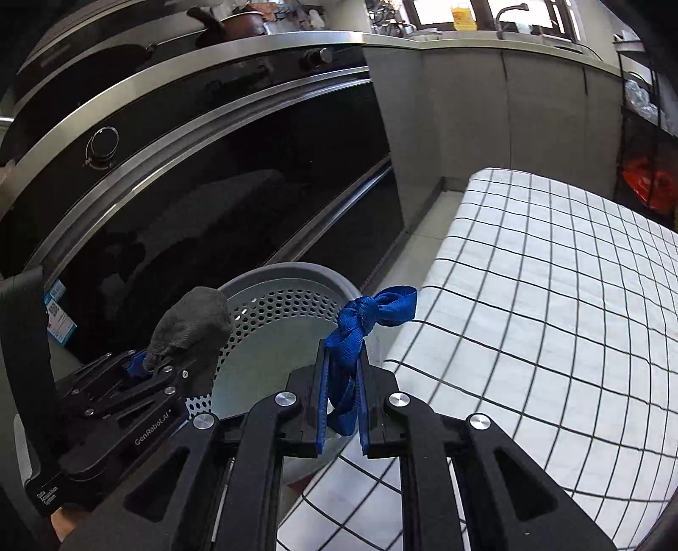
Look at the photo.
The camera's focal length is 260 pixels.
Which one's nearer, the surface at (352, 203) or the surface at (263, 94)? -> The surface at (263, 94)
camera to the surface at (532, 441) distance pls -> 13.2 centimeters
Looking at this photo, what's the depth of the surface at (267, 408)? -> 7.2 centimeters
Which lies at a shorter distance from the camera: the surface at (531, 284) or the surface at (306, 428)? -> The surface at (306, 428)
